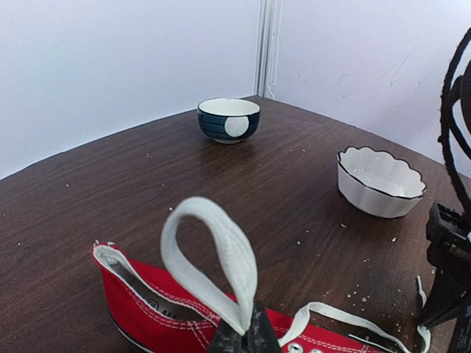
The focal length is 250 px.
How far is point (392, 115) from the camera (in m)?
0.556
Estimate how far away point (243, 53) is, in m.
0.685
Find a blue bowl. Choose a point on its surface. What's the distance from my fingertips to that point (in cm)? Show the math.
Where the fingertips would meet: pixel (244, 312), depth: about 9.3 cm
Blue bowl: pixel (228, 120), depth: about 38.5 cm
Ahead = object depth - fingertip depth = 38.5 - 9.3 = 29.2 cm
Right of the fingertips: about -2.2 cm
Down from the fingertips: about -15.3 cm
Total distance = sqrt(ahead^2 + right^2 + down^2) = sqrt(29.2^2 + (-2.2)^2 + (-15.3)^2) = 33.0 cm
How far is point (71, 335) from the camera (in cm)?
14.1
